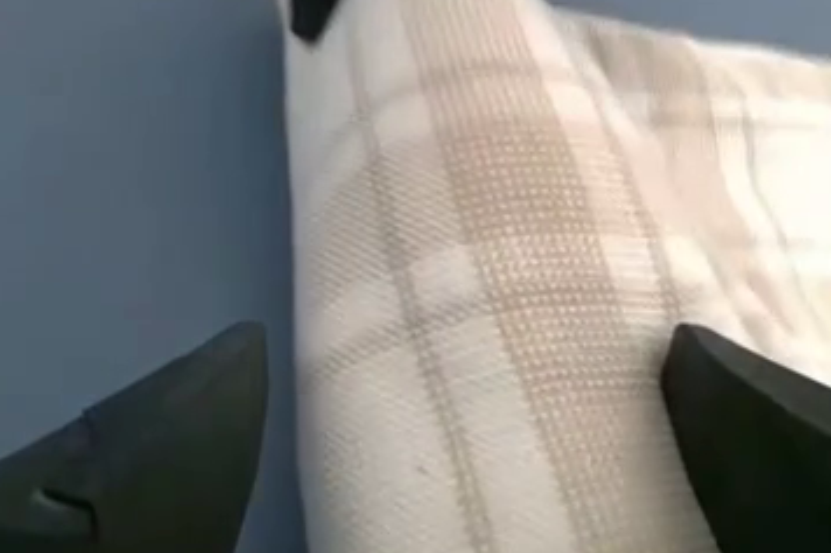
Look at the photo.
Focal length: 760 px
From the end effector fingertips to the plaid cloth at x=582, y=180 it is 32 mm.
